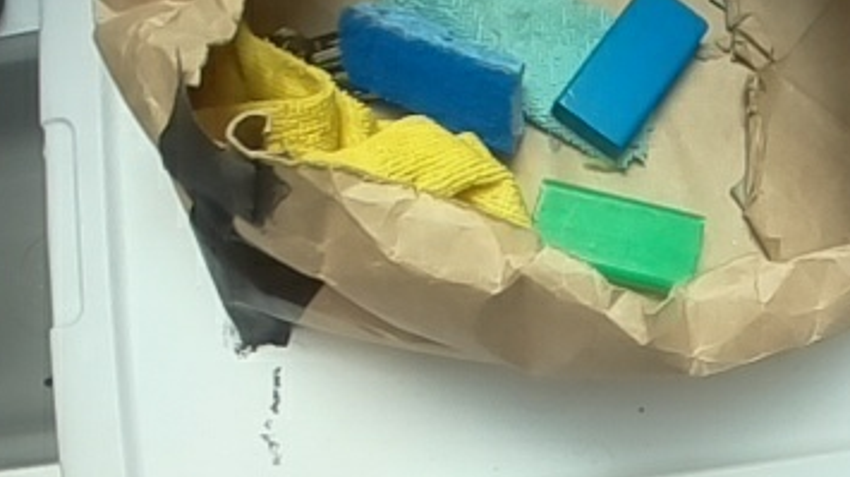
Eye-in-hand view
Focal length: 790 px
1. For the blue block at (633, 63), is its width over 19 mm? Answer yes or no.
Yes
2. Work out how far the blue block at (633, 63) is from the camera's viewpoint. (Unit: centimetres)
28.5 cm
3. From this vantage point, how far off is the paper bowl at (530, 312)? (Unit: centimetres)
18.8 cm
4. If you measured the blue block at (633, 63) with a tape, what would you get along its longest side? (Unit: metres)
0.063 m
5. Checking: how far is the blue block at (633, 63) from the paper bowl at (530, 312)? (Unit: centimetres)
14.0 cm
